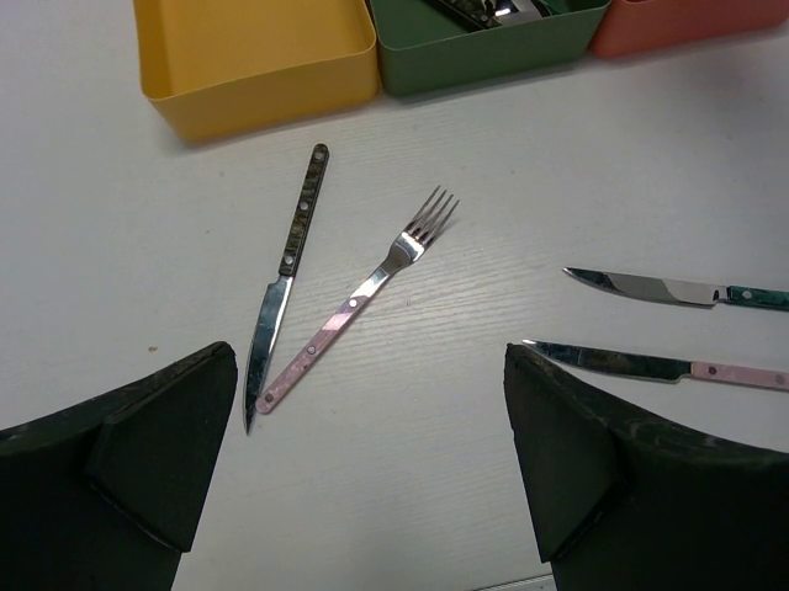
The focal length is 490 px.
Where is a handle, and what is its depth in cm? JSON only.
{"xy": [300, 227], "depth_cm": 38.2}
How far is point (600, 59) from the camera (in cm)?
41.6
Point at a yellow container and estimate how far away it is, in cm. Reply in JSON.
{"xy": [228, 67], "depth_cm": 43.0}
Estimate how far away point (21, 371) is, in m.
0.37
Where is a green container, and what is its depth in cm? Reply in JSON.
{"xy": [428, 52], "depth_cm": 36.8}
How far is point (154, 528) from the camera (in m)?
0.10
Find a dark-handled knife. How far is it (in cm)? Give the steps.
Position in the image: (275, 301)
Endpoints: (244, 408), (320, 145)
Size in the image = sqrt((320 - 244)^2 + (408 - 145)^2) = 274 px
Real size: about 21.8 cm
Distance from the camera = focal length * real size / size in the image = 490 * 21.8 / 274 = 39.0 cm
